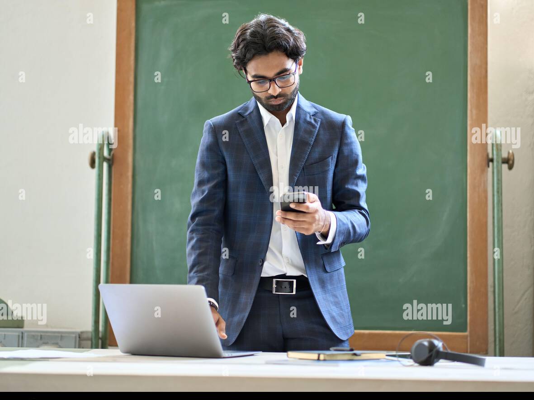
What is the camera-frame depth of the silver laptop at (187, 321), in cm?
125.6
